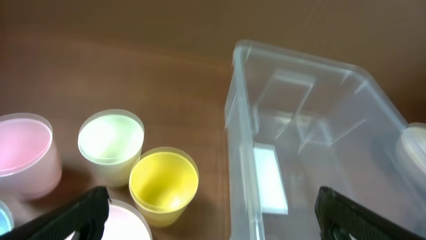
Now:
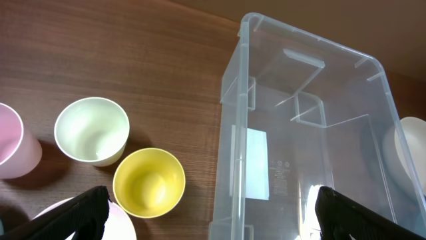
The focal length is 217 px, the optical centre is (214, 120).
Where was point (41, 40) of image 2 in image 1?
[68, 90]
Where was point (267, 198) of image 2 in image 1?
[286, 212]
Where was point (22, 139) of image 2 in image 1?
[50, 146]
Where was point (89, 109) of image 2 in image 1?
[109, 125]
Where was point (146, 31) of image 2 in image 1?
[154, 78]
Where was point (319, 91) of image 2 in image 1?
[316, 111]
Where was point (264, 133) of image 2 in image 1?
[271, 151]
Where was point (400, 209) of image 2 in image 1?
out of view
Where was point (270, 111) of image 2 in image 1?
[274, 132]
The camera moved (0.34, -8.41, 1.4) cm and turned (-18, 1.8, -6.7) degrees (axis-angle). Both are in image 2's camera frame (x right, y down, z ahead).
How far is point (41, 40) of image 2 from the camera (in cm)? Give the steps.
In image 1: (68, 90)
Lens distortion: small
With the camera's turn undone = (68, 90) rotated by (18, -1.8, 6.7) degrees = (49, -8)
Parallax in y = -8 − 40 = -48 px
Pixels from centre = -8 − 120 = -128 px
Depth = (focal length × move down − pixels from centre × move ahead) / parallax = (217 × (-8.41) − (-128) × 1.4) / (-48) = (-1824.97 − (-179.2)) / (-48) = -1645.77 / (-48) = 34.3 cm
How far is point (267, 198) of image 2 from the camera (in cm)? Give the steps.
In image 1: (286, 212)
Lens distortion: small
With the camera's turn undone = (286, 212) rotated by (18, -1.8, 6.7) degrees = (267, 145)
Parallax in y = 145 − 198 = -53 px
Pixels from centre = 145 − 120 = 25 px
Depth = (focal length × move down − pixels from centre × move ahead) / parallax = (217 × (-8.41) − 25 × 1.4) / (-53) = (-1824.97 − 35) / (-53) = -1859.97 / (-53) = 35.1 cm
